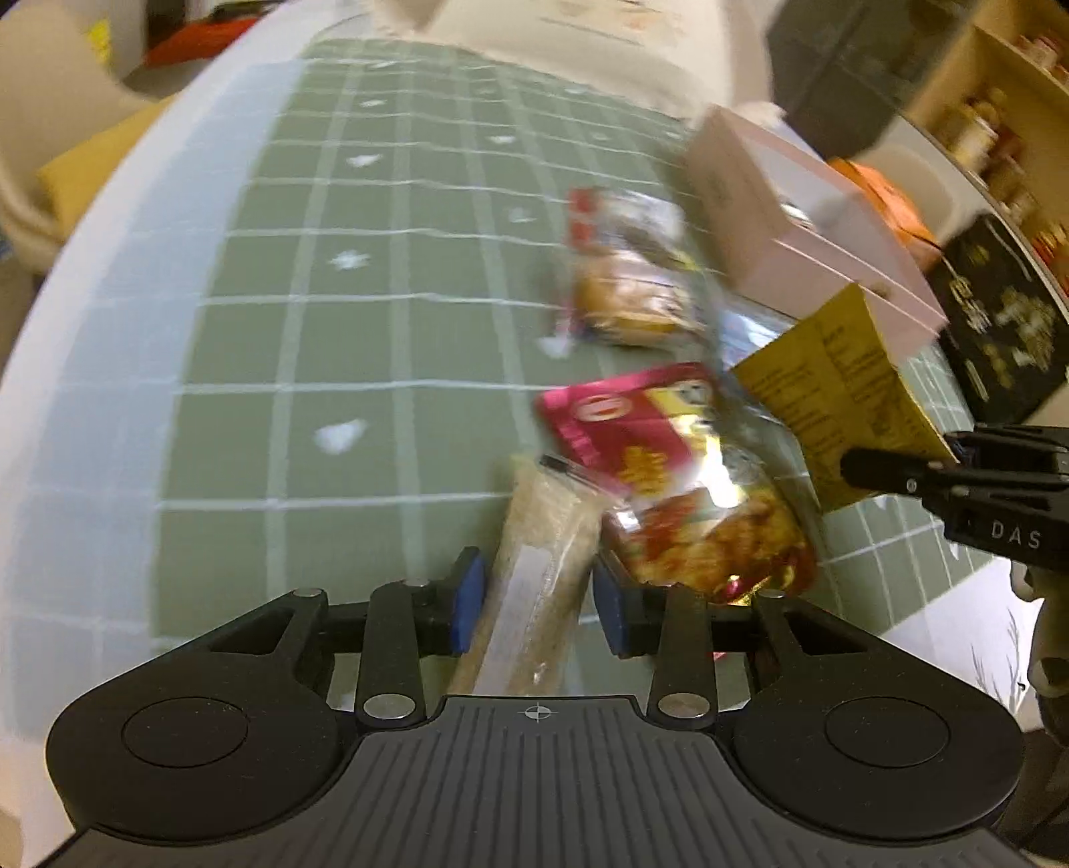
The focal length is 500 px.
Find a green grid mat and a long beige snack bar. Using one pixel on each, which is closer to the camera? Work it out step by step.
Green grid mat: pixel (333, 320), depth ≈ 19.8 cm
Long beige snack bar: pixel (534, 588), depth ≈ 13.3 cm
Comparison: 13.3 < 19.8
Closer to the camera: long beige snack bar
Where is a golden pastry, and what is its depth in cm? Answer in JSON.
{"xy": [625, 274], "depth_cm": 24.8}
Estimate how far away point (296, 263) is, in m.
0.207
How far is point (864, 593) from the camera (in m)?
0.213
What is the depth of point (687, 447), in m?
0.201
